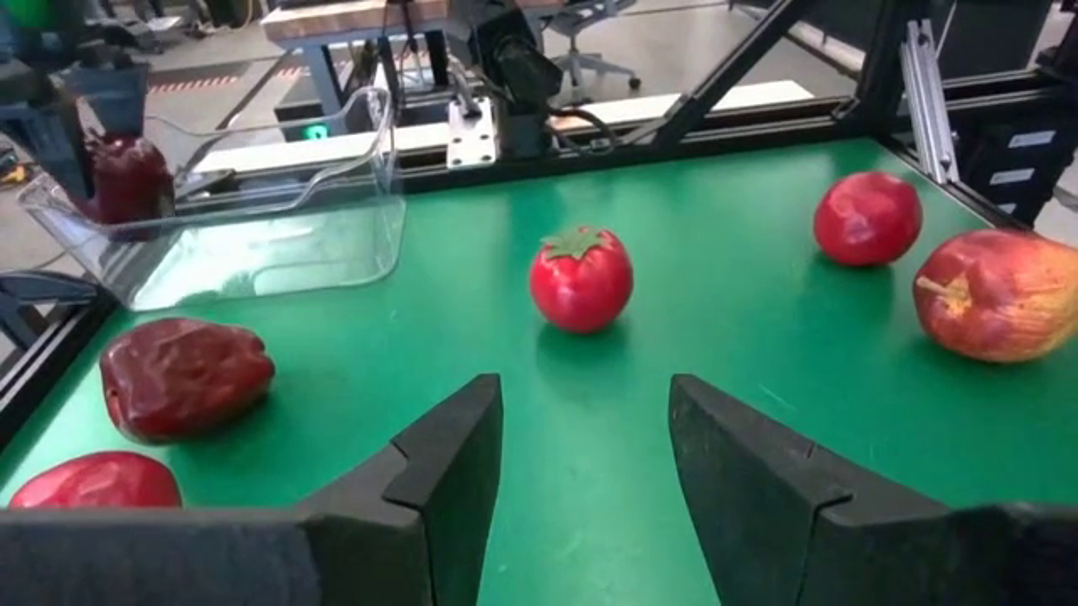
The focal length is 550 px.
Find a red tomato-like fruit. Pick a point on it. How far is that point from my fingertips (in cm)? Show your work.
Where the fingertips would meet: at (593, 403), depth ≈ 11.0 cm
Red tomato-like fruit: at (580, 276), depth ≈ 33.5 cm
Forward = object depth − fingertip depth = 33.5 − 11.0 = 22.5 cm
Right of the fingertips ≈ 1.3 cm
Down from the fingertips ≈ -3.8 cm
Straight-line distance = √(forward² + right² + down²) = √(22.5² + 1.3² + (-3.8)²) = 22.9 cm
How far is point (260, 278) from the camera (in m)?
0.43
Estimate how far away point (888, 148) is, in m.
0.53
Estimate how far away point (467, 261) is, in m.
0.45
